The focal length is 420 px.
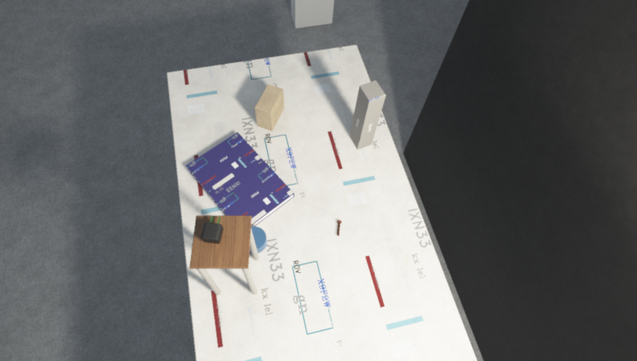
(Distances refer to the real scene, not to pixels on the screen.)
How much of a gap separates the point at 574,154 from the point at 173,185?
4.953 ft

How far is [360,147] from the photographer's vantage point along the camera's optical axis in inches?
42.15

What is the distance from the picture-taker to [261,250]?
93.5 centimetres

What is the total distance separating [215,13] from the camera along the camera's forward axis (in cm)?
233.6

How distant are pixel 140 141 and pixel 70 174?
0.32m

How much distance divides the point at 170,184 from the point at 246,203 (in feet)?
3.25

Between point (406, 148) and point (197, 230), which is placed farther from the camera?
point (406, 148)

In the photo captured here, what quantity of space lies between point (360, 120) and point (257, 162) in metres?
0.27

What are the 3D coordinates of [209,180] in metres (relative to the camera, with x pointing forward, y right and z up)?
(0.995, -0.260, -0.001)

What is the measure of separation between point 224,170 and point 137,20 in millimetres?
1710

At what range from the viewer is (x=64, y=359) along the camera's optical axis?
1499 millimetres

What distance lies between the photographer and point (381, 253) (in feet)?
3.12

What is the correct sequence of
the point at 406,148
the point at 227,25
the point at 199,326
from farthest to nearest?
the point at 227,25
the point at 406,148
the point at 199,326

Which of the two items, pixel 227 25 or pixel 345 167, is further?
pixel 227 25

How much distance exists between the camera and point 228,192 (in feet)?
3.23

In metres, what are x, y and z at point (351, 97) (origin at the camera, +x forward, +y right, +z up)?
(1.153, 0.092, 0.229)

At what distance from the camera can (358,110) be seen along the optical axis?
0.97m

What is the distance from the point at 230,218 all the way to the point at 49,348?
1252mm

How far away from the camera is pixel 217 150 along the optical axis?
103.4 centimetres

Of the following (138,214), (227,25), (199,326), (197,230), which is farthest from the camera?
(227,25)

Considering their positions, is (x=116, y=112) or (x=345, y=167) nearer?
(x=345, y=167)

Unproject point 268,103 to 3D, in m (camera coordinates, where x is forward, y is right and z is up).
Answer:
(1.030, -0.123, 0.190)

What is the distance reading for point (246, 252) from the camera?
707mm
